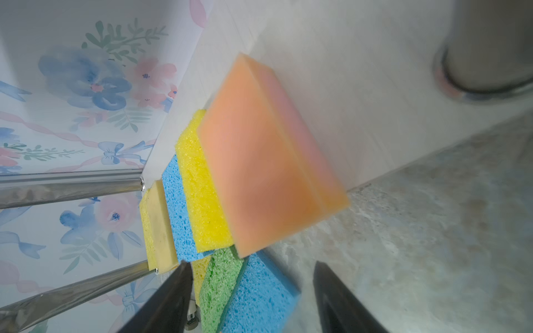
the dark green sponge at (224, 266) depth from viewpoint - 235mm
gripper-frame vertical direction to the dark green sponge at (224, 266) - down
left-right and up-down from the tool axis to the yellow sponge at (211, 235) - 34mm to the left; 37mm down
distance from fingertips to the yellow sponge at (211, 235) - 78mm
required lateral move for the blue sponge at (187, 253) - left
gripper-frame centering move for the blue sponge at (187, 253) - 72mm to the left; 93mm down
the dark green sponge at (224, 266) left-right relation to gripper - left
